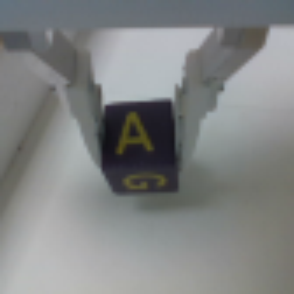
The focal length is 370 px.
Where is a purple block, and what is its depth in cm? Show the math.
Pixel: (145, 148)
Edges: (103, 147), (173, 147)
Apparent span = 173 - 103 = 70 px
Physical span ≈ 3.4 cm
Distance from the camera = focal length · physical span / apparent span = 370 · 3.4 / 70 = 18.0 cm
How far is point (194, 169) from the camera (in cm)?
22.3
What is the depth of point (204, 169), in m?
0.221
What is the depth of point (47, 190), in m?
0.237
